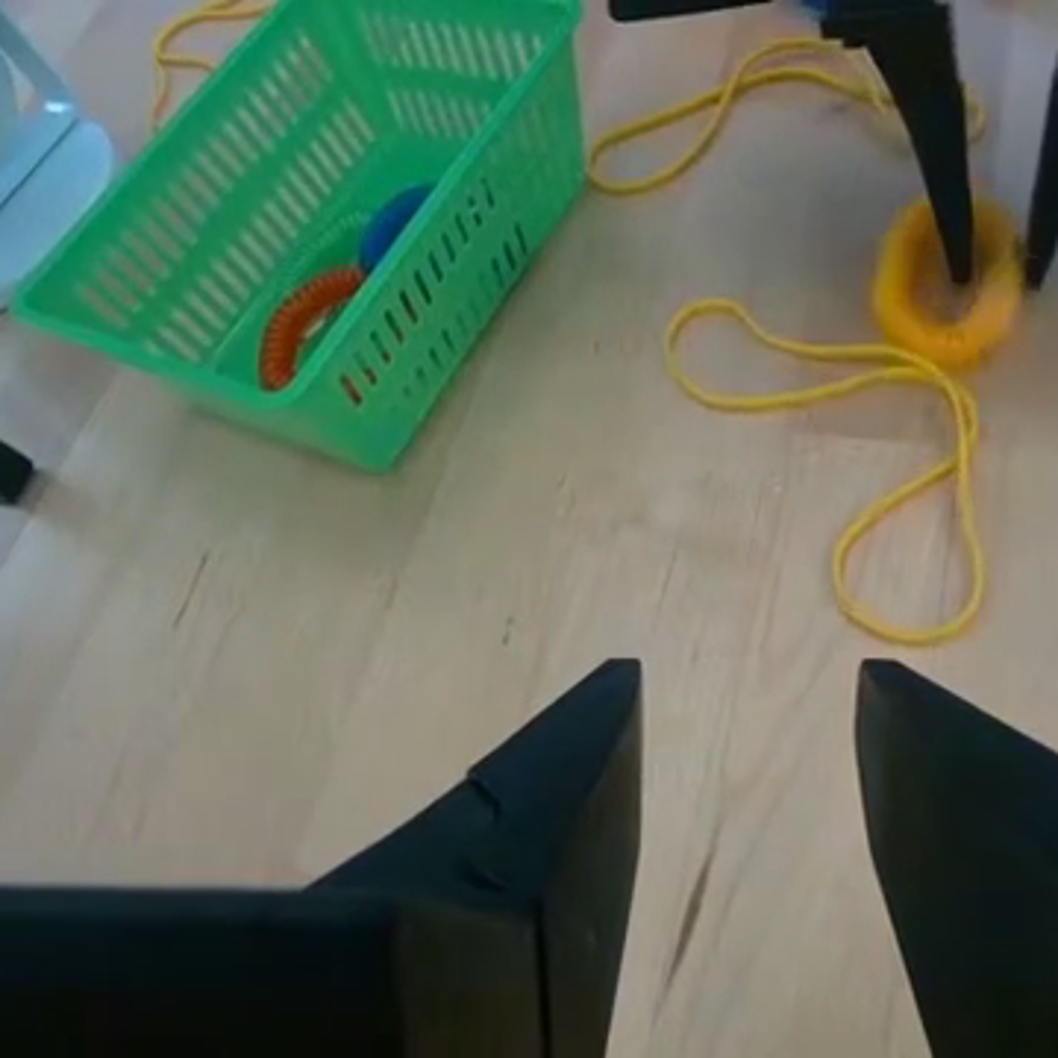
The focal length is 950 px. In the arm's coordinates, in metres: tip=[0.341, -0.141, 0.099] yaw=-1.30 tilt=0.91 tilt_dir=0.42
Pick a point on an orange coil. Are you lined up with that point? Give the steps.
Orange coil: at (292, 321)
Where the gripper would land if it went straight down: (804, 890)
Error right in the picture: about -0.140 m
Error up in the picture: about 0.166 m
Picture right, in the arm's axes = (cos(yaw), sin(yaw)) = (cos(-1.30), sin(-1.30)) = (0.267, -0.964)
Picture up, in the arm's axes = (-sin(yaw), cos(yaw)) = (0.964, 0.267)
Move = error right * picture right + error up * picture up = -0.140 * (0.267, -0.964) + 0.166 * (0.964, 0.267) = (0.123, 0.179) m
Goal = tip + move = (0.341, -0.141) + (0.123, 0.179) = (0.464, 0.038) m
Distance to move = sqrt(0.123^2 + 0.179^2) = 0.217 m
Lined up (within 0.02 m)? 0.217 >= 0.02, so no
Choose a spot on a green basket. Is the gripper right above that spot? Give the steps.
Green basket: at (377, 98)
Where the gripper would land if it went straight down: (804, 890)
Error right in the picture: about -0.126 m
Error up in the picture: about 0.267 m
Picture right, in the arm's axes = (cos(yaw), sin(yaw)) = (cos(-1.30), sin(-1.30)) = (0.267, -0.964)
Picture up, in the arm's axes = (-sin(yaw), cos(yaw)) = (0.964, 0.267)
Move = error right * picture right + error up * picture up = -0.126 * (0.267, -0.964) + 0.267 * (0.964, 0.267) = (0.224, 0.193) m
Goal = tip + move = (0.341, -0.141) + (0.224, 0.193) = (0.565, 0.052) m
Distance to move = sqrt(0.224^2 + 0.193^2) = 0.296 m
Lined up (within 0.02 m)? 0.296 >= 0.02, so no
